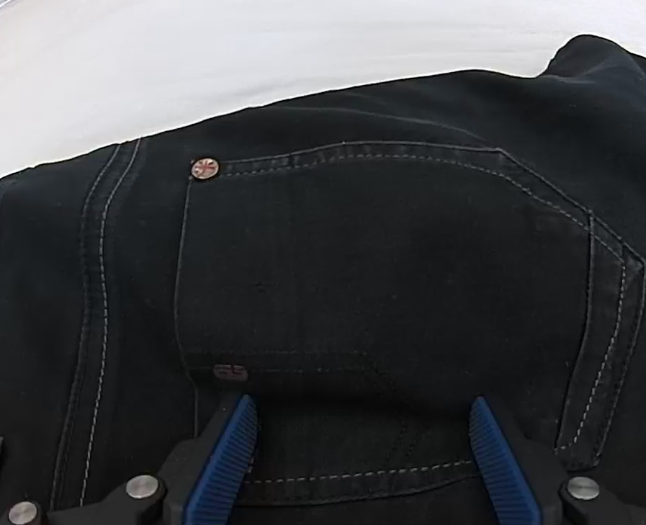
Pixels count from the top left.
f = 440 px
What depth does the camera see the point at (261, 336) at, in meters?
I'd say 0.122 m.
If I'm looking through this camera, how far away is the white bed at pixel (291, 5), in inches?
Its depth is about 13.6 in.
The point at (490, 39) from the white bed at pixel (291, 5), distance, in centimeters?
Looks like 17.4 cm.
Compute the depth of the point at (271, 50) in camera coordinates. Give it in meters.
Approximately 0.287 m.
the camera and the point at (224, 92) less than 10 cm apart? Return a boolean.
False
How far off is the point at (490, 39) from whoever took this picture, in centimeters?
About 28.0 cm.
